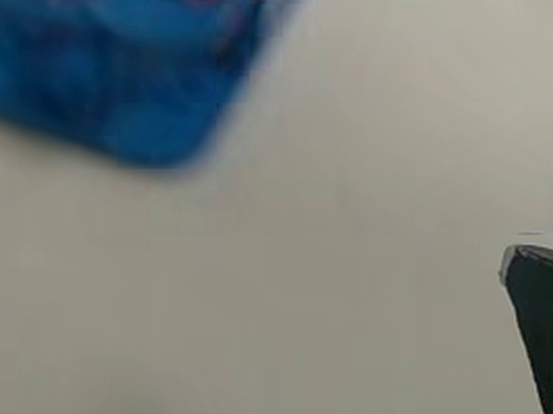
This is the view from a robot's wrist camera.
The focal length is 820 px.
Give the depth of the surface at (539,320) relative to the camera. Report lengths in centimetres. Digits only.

10.0

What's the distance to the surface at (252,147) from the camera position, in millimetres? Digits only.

238

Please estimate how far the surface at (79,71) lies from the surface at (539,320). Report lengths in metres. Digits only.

0.154

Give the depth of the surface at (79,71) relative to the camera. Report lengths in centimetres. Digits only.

21.9

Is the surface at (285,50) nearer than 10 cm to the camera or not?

No.

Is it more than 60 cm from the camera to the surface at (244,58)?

No.

